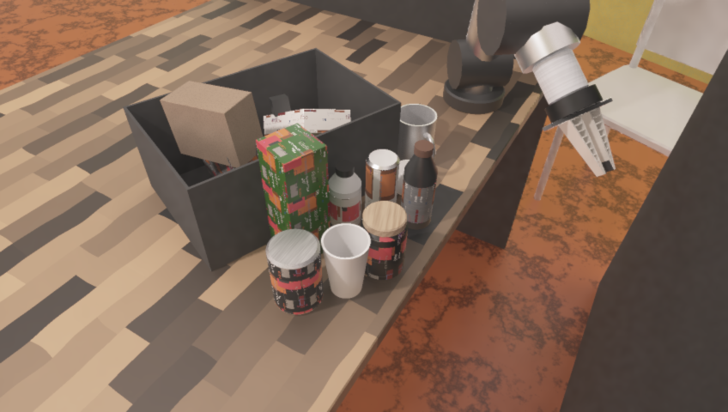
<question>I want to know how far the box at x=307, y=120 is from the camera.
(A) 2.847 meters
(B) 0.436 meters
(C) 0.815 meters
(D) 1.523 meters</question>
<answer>C</answer>
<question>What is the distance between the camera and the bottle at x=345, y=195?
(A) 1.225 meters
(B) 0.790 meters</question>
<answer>B</answer>
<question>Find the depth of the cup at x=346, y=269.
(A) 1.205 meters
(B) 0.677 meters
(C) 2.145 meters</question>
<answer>B</answer>
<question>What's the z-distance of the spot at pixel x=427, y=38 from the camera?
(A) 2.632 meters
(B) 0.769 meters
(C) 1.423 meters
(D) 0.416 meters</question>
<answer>C</answer>
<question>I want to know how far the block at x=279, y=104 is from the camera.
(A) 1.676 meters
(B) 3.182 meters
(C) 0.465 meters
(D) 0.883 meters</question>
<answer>D</answer>
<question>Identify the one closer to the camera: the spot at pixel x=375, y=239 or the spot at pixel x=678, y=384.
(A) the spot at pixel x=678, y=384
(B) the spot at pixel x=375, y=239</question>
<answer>A</answer>
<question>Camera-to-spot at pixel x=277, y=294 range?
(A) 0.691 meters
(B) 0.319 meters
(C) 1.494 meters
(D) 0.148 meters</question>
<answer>A</answer>
